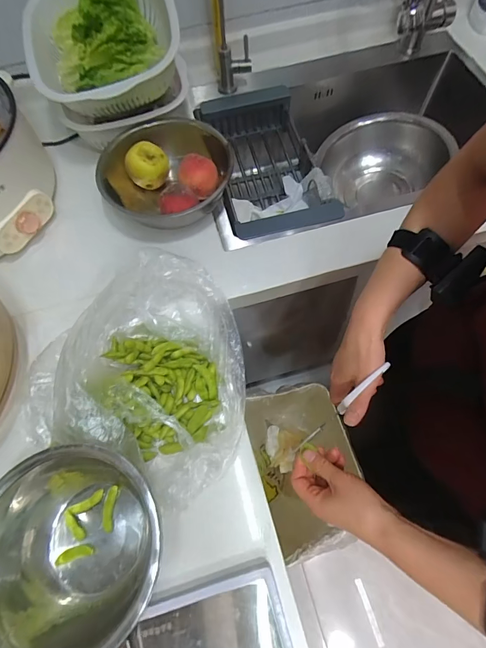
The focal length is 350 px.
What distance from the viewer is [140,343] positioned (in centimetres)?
48.7

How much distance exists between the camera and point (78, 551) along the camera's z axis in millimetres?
408

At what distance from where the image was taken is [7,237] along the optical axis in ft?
1.78

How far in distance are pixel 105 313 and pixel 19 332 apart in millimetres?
158

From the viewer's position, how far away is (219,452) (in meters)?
0.43

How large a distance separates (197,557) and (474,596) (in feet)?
0.92

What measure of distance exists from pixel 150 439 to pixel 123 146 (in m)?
0.50

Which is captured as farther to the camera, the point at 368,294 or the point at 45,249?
the point at 45,249

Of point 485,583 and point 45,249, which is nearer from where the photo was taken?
point 485,583

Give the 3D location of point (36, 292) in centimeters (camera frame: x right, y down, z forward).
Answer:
(-33.8, -5.1, 56.6)

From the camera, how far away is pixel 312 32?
30.65 inches

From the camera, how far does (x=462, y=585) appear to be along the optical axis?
11.33 inches

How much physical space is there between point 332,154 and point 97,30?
1.766 feet

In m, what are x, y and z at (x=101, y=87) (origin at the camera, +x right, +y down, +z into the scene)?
(-0.210, -0.352, 0.515)

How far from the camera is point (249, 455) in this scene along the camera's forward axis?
44.7 cm

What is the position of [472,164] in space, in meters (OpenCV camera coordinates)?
(0.228, -0.158, 0.343)

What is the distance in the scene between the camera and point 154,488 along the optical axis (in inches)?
16.35

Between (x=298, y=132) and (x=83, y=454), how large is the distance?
32.08 inches

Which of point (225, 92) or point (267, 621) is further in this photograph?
point (225, 92)

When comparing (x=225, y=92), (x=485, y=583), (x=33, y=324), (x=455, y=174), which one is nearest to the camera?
(x=485, y=583)

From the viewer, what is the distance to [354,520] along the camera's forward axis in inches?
13.82

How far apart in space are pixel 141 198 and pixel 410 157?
648mm

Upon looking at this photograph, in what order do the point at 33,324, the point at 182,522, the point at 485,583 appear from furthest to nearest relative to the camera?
1. the point at 33,324
2. the point at 182,522
3. the point at 485,583
